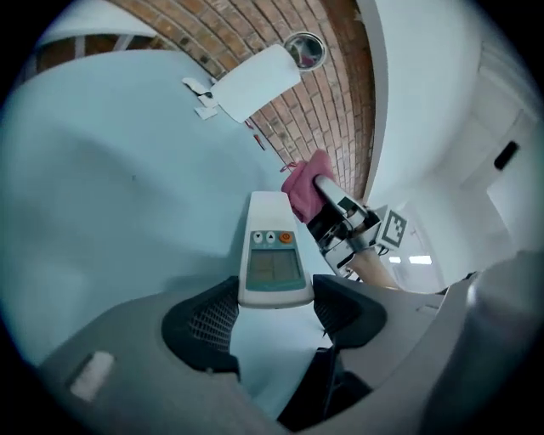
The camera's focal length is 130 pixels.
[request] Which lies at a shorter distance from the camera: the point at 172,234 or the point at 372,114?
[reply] the point at 172,234
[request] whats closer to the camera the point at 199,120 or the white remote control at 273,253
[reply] the white remote control at 273,253
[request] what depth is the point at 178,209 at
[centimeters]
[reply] 8.3 cm
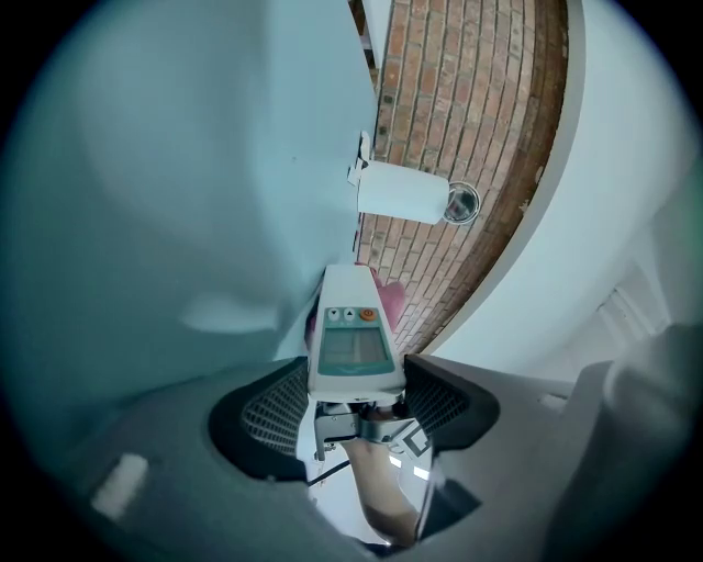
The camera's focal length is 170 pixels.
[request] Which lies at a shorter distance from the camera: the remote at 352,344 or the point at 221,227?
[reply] the point at 221,227
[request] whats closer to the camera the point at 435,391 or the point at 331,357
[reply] the point at 435,391
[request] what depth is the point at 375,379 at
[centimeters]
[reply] 7.9 cm
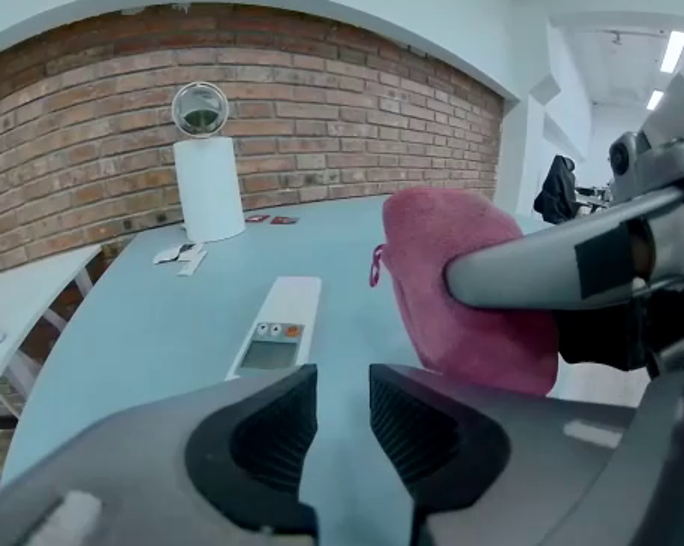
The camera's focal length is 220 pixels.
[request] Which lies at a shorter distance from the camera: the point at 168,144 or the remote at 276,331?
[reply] the remote at 276,331
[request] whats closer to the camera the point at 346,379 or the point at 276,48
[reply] the point at 346,379
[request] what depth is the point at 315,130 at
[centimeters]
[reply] 68.6 cm
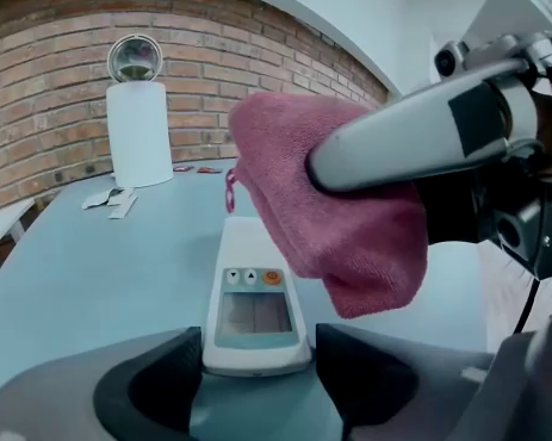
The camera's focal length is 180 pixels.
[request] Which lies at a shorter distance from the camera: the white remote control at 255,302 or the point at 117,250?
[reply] the white remote control at 255,302
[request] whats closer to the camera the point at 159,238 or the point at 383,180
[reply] the point at 383,180
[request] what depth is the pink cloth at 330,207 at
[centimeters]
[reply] 9.7 cm
